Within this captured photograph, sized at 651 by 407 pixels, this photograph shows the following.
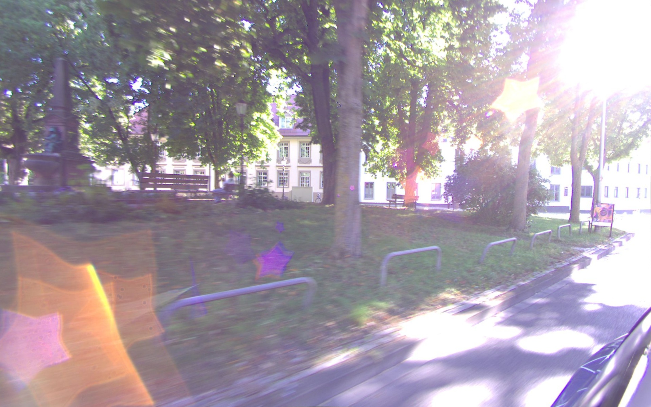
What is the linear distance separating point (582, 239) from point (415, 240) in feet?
20.7

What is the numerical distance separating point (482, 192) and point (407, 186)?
11459 mm

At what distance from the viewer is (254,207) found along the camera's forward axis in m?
9.89

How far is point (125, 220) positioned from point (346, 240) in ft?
13.5

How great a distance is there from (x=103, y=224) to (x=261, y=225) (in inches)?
114

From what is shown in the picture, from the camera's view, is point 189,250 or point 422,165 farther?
point 422,165

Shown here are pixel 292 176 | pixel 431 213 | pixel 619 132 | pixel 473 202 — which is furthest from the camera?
pixel 292 176

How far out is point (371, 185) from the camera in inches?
1524

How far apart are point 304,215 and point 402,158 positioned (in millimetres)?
17229

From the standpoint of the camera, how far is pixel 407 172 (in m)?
24.6

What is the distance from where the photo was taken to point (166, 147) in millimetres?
26925

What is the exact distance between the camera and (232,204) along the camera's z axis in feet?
30.7

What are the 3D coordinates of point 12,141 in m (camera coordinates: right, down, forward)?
(-23.28, -4.17, 25.37)

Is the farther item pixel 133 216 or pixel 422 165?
pixel 422 165

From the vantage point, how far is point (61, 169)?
1240 centimetres

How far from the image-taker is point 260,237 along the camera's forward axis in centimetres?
640

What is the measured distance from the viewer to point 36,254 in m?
4.31

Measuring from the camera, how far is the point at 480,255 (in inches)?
285

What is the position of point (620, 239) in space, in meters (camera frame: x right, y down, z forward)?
(10.31, 1.34, 11.60)

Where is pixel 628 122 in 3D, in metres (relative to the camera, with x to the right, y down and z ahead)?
(23.28, -5.59, 25.51)

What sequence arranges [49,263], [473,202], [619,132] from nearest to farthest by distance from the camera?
1. [49,263]
2. [473,202]
3. [619,132]

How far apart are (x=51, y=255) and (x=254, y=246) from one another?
2792 mm

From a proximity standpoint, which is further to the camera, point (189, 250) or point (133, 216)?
point (133, 216)
